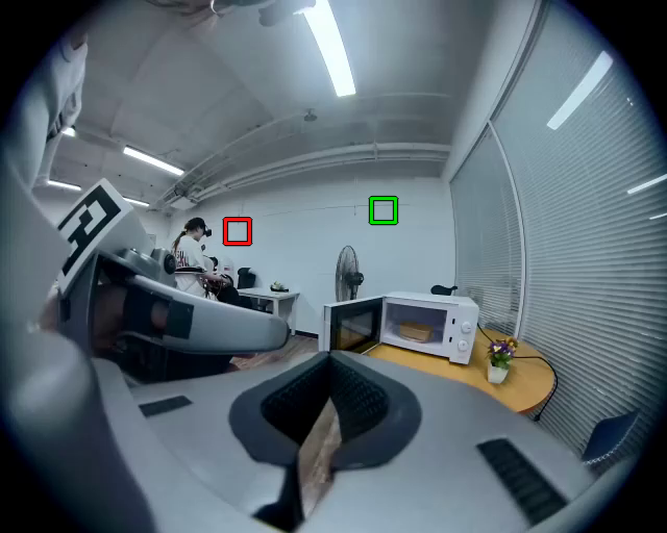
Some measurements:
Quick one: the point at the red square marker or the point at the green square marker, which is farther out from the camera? point at the red square marker
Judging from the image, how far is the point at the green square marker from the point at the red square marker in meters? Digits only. 2.85
